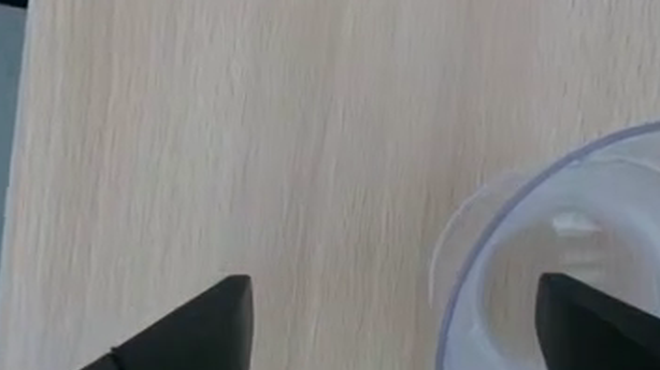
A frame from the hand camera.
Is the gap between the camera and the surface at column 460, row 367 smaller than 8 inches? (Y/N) Y
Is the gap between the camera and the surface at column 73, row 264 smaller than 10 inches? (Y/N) Y
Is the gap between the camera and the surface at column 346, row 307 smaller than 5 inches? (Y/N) N
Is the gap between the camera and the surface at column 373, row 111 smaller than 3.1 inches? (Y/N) N
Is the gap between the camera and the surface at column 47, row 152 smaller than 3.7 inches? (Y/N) N
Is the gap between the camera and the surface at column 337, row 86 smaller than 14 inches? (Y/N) Y
